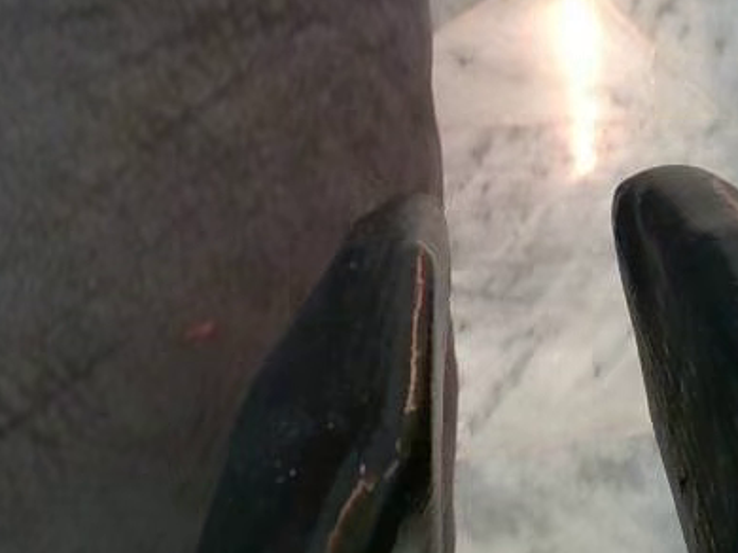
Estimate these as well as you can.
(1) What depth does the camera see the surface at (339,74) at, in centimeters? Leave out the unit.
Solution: 12.2
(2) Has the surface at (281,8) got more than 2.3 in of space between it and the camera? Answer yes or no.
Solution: Yes
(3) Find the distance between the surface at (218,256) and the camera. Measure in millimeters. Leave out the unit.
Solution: 124
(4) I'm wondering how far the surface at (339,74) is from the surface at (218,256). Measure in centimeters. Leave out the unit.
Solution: 3.5
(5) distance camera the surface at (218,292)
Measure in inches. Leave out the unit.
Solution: 5.0
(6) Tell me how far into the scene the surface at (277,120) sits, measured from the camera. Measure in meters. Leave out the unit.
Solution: 0.120
